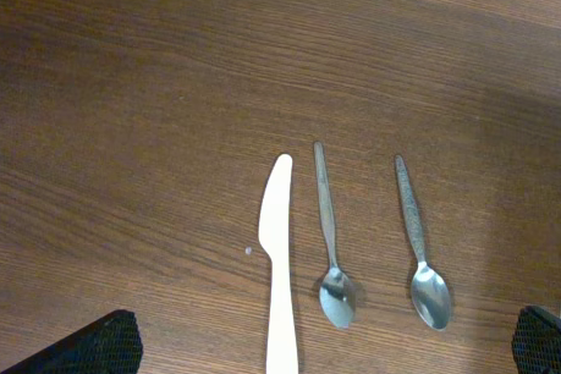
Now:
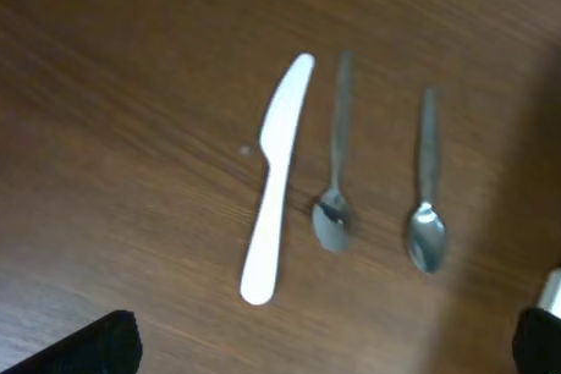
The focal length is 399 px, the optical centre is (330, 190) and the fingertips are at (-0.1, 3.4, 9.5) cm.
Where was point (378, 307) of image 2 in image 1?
[401, 371]
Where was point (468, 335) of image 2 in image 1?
out of view
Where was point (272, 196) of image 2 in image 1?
[279, 287]
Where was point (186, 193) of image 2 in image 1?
[202, 300]
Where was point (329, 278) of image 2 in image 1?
[348, 352]
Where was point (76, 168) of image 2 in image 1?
[102, 298]
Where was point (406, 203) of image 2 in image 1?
[403, 266]
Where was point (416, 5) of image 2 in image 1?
[371, 89]
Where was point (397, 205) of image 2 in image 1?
[396, 270]
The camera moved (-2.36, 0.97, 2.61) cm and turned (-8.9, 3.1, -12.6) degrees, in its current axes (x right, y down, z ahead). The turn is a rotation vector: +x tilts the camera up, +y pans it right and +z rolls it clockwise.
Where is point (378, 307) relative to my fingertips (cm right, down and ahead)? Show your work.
Same point in image 1: (401, 371)
Lens distortion: small
Corrected for the turn = (401, 371) rotated by (8.9, -3.1, 12.6) degrees = (344, 308)
Shift in x = 344 - 378 = -34 px
Pixels from centre = 344 - 330 = 14 px
Depth = (focal length * move right - pixels from centre * move ahead) / shift = (399 * (-2.36) - 14 * 2.61) / (-34) = (-941.64 - 36.54) / (-34) = -978.18 / (-34) = 28.8 cm
Right of the camera = (x - centre x) * depth / focal length = (378 - 330) * 28.8 / 399 = 3.5 cm
Down from the camera = (y - centre y) * depth / focal length = (307 - 190) * 28.8 / 399 = 8.4 cm
Offset = (right, down, depth) - fingertips = (3.5, 8.4, 28.8) - (-0.1, 3.4, 9.5) = (3.6, 5.0, 19.3) cm
If I closed now, would that point be between the fingertips? no
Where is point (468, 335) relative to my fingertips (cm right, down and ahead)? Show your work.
Same point in image 1: out of view, so can't triangulate
Depth ≈ 28.9 cm
Right of the camera = (x - centre x) * depth / focal length = (468 - 330) * 28.9 / 399 = 10.0 cm
Down from the camera = (y - centre y) * depth / focal length = (335 - 190) * 28.9 / 399 = 10.5 cm
Offset = (right, down, depth) - fingertips = (10.0, 10.5, 28.9) - (-0.1, 3.4, 9.5) = (10.1, 7.1, 19.4) cm
If I closed now, would that point be between the fingertips? no
